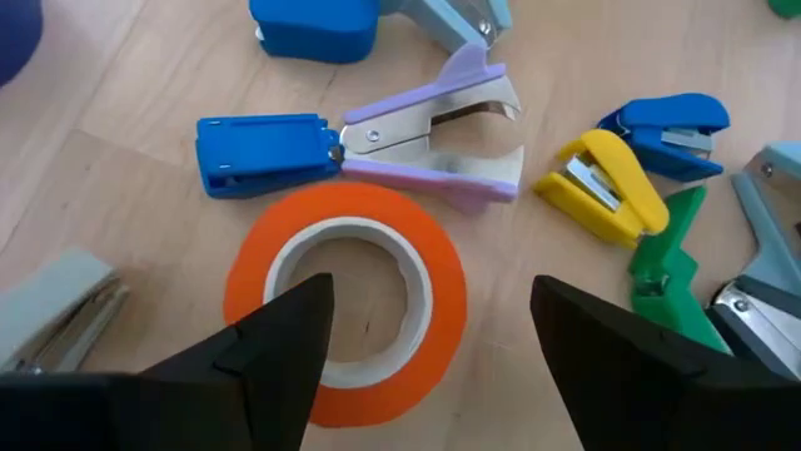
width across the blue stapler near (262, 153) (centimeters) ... 2.3
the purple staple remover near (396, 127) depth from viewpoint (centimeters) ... 12.5
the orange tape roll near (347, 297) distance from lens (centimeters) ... 12.7
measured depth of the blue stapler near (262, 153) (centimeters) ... 10.9
